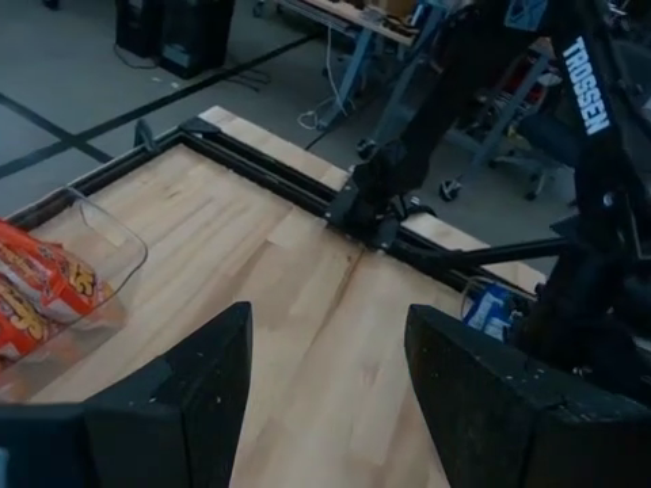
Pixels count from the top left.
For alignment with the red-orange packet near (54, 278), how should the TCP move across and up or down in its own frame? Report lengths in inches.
9.5 in left / 4.6 in down
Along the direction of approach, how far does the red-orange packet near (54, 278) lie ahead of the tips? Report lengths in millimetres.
291 mm
